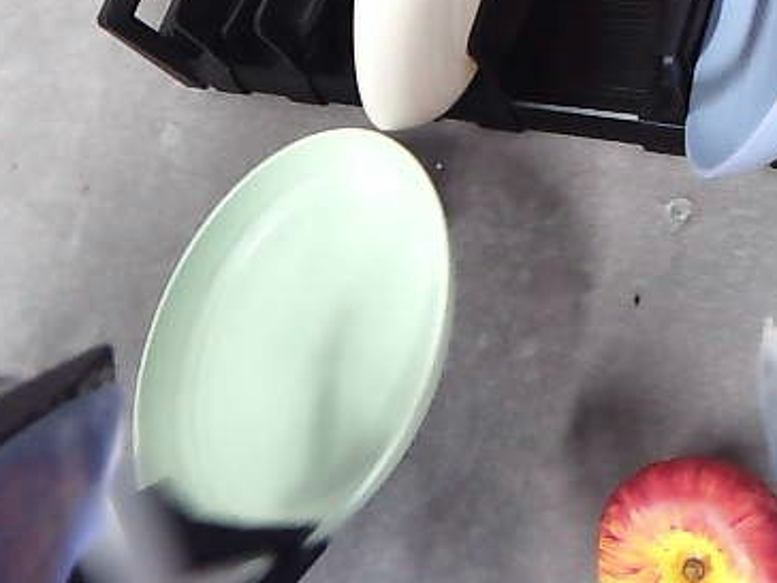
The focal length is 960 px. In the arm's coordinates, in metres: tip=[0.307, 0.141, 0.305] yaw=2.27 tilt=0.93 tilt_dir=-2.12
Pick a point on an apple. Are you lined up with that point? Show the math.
Apple: at (699, 558)
Spot straight below the gripper: (717, 569)
Error right in the image ≈ -0.005 m
Error up in the image ≈ 0.004 m
Image right, in the arm's axes = (cos(yaw), sin(yaw)) = (cos(2.27), sin(2.27)) = (-0.644, 0.765)
Image up, in the arm's axes = (-sin(yaw), cos(yaw)) = (-0.765, -0.644)
Move = error right × image right + error up × image up = -0.005 × (-0.644, 0.765) + 0.004 × (-0.765, -0.644) = (0.000, -0.006) m
Target = tip + move = (0.307, 0.141) + (0.000, -0.006) = (0.307, 0.135) m
Length of the move = √(0.000² + (-0.006)²) = 0.006 m
Lined up (within 0.02 m)? 0.006 < 0.02, so yes
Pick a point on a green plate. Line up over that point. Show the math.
Green plate: at (295, 340)
Spot straight below the gripper: (717, 569)
Error right in the image ≈ -0.183 m
Error up in the image ≈ 0.109 m
Image right, in the arm's axes = (cos(yaw), sin(yaw)) = (cos(2.27), sin(2.27)) = (-0.644, 0.765)
Image up, in the arm's axes = (-sin(yaw), cos(yaw)) = (-0.765, -0.644)
Move = error right × image right + error up × image up = -0.183 × (-0.644, 0.765) + 0.109 × (-0.765, -0.644) = (0.034, -0.210) m
Target = tip + move = (0.307, 0.141) + (0.034, -0.210) = (0.341, -0.069) m
Length of the move = √(0.034² + (-0.210)²) = 0.213 m
Lined up to begin with (within 0.02 m)? 0.213 ≥ 0.02, so no
